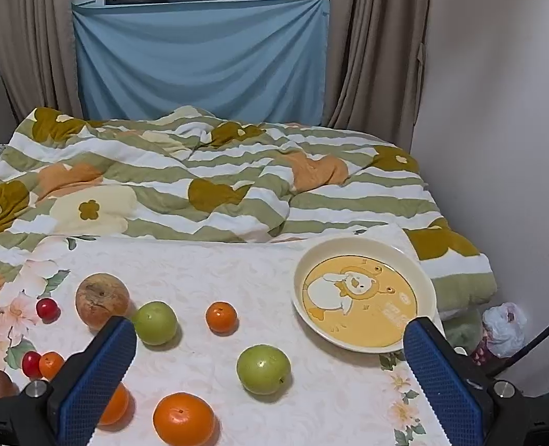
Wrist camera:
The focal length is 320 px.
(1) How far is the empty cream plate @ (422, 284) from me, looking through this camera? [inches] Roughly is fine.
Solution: 16
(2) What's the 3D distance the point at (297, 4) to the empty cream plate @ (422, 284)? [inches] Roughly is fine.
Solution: 56
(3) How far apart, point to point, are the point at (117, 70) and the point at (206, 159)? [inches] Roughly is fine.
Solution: 34
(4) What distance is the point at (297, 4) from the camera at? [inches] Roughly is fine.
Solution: 50
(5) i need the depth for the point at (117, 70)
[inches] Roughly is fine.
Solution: 55
